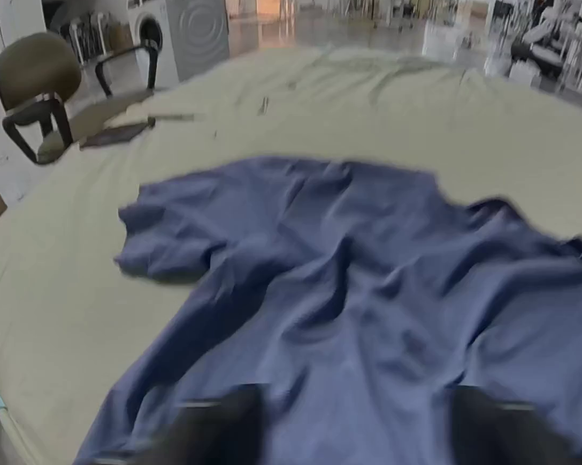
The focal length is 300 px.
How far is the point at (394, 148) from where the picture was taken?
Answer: Looks like 28.3 centimetres.
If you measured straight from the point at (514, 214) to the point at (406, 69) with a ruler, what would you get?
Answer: Around 32.1 centimetres.
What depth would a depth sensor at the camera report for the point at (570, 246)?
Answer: It's 18.1 centimetres away.
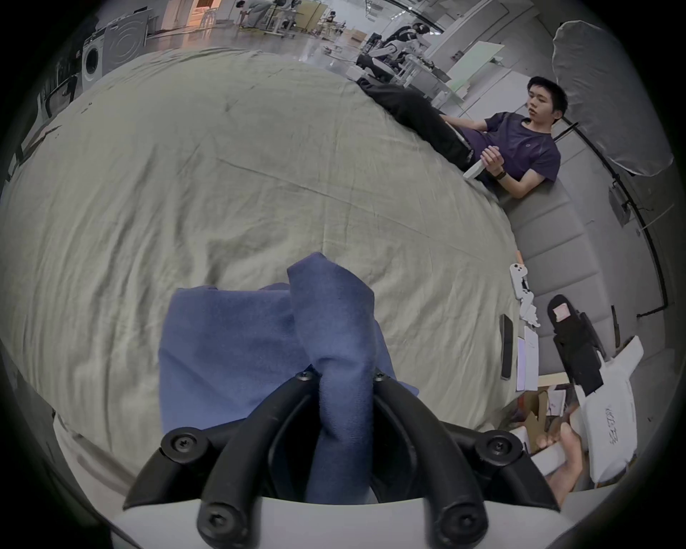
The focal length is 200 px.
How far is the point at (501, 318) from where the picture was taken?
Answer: Looks like 40.5 centimetres.
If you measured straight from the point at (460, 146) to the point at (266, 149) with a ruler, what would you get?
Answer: Around 71.9 centimetres.
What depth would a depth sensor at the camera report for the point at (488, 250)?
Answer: It's 48.2 centimetres away.
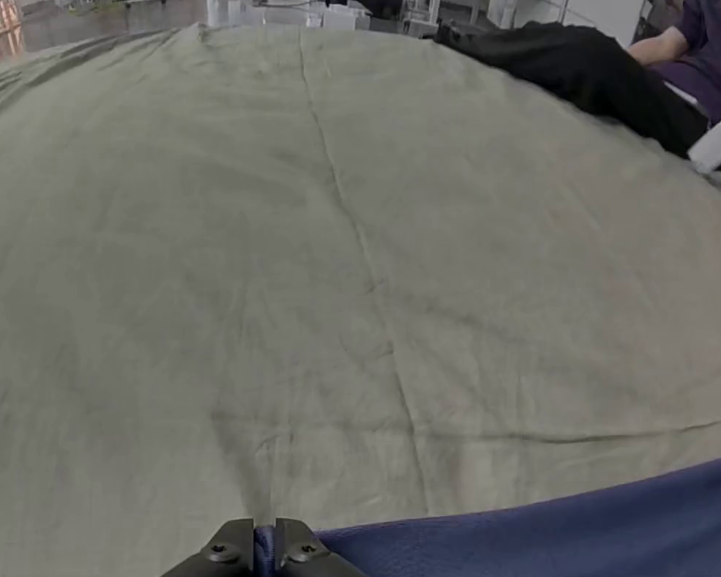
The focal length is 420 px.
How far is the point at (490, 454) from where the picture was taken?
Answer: Looks like 18.4 centimetres.
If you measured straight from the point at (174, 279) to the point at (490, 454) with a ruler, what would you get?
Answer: Around 19.3 centimetres.
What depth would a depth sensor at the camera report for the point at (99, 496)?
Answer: It's 12.9 centimetres away.
